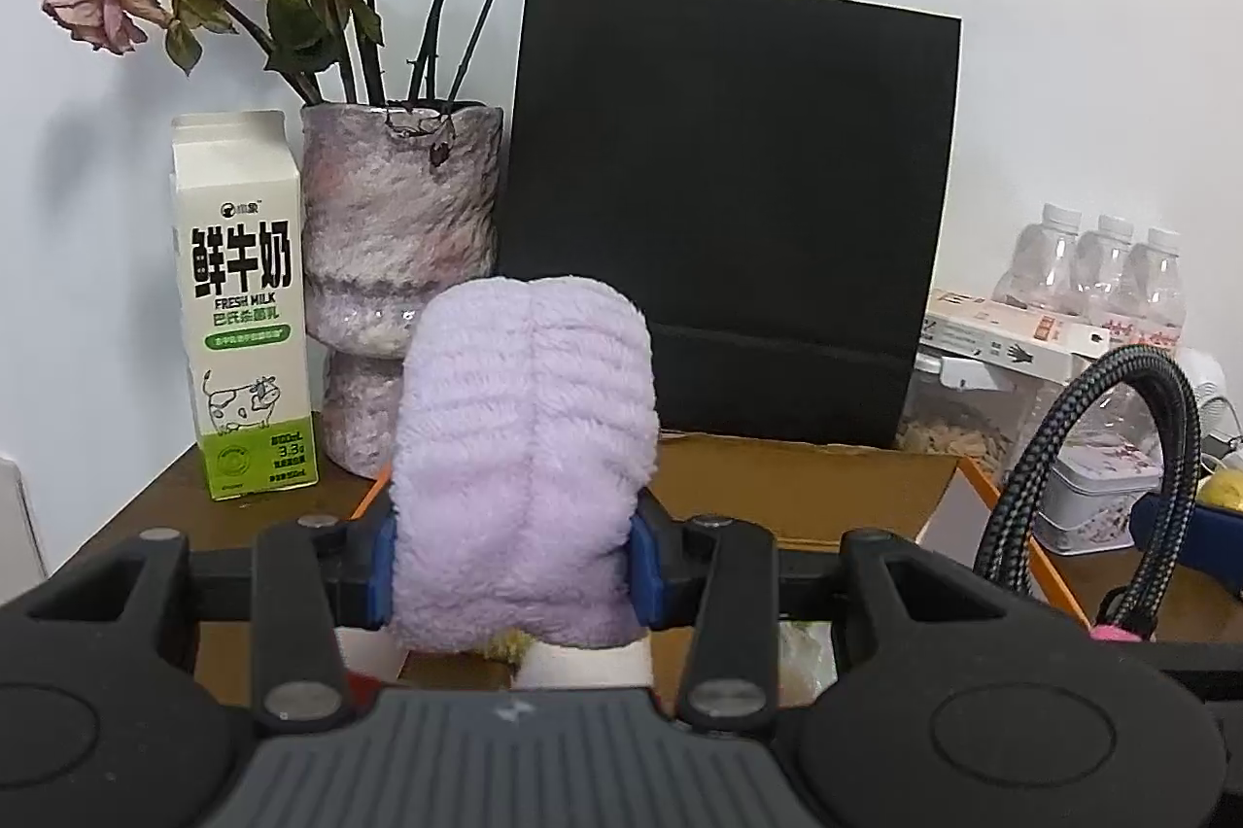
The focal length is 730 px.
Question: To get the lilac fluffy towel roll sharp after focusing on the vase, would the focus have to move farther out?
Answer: no

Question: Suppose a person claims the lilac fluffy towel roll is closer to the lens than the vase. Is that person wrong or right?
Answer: right

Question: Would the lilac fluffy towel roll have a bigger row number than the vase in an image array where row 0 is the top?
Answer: yes

